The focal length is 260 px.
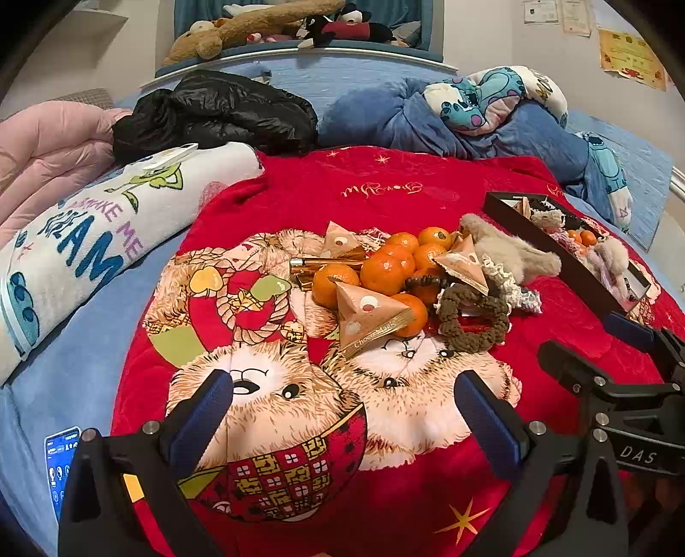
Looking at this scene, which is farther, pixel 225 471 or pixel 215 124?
pixel 215 124

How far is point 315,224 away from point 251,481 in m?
0.301

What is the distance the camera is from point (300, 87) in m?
0.929

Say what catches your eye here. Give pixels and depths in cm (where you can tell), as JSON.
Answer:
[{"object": "phone", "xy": [59, 467]}, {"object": "pink quilt", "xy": [46, 142]}, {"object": "dark box", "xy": [569, 266]}, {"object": "furry beige hair clip", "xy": [509, 253], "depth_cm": 20.7}, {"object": "gold tube", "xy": [318, 263], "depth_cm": 23.4}, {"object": "rolled white blanket", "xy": [94, 239]}]

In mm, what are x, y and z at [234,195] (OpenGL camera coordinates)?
(-167, 152, -358)

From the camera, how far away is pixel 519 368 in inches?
7.10

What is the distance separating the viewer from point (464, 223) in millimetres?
252

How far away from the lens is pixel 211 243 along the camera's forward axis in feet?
0.892

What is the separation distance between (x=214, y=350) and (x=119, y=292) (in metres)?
0.186

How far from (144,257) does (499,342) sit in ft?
1.413

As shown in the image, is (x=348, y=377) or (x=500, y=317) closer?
(x=348, y=377)

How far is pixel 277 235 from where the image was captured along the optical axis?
11.52 inches

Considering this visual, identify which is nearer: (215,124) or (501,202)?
(501,202)

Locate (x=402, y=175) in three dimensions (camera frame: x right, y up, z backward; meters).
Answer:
(0.134, 0.269, -0.538)

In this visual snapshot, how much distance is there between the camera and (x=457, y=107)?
0.592 m

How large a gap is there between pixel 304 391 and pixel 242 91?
31.25 inches

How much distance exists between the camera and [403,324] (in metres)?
0.185

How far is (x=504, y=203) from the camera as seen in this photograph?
13.88 inches
